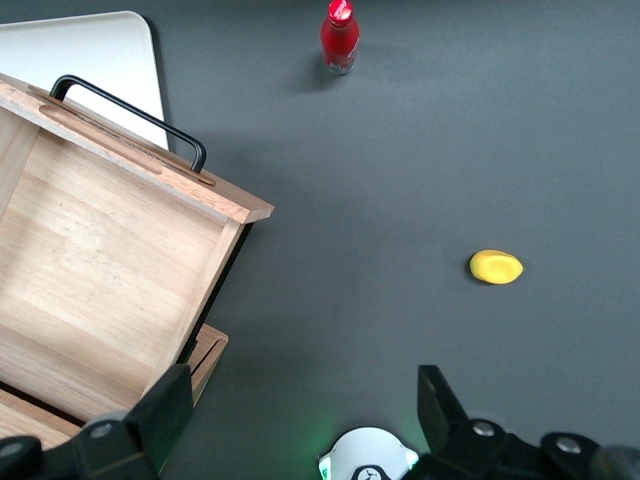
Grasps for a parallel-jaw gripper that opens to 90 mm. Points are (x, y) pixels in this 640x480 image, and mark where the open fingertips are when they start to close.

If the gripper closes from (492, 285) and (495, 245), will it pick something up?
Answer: Yes

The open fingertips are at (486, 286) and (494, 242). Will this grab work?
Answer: Yes

